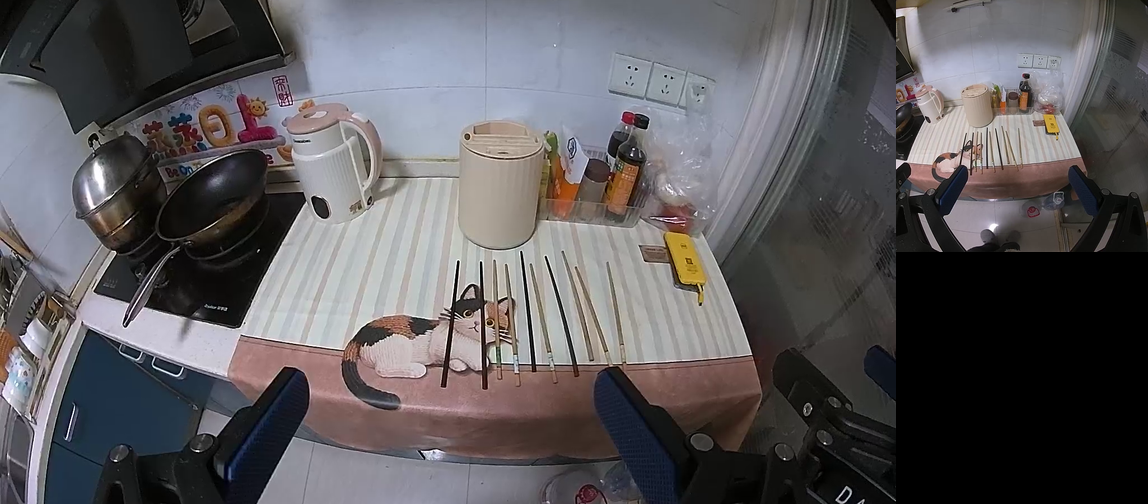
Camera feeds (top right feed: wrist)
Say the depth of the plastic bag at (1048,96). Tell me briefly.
About 60.0 cm from the camera.

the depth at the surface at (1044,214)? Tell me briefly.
Around 85.5 cm.

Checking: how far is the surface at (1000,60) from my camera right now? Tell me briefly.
56.2 cm, roughly.

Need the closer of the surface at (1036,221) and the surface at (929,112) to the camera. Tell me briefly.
It's the surface at (929,112).

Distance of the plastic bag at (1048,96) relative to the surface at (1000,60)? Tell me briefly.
32.5 cm or so.

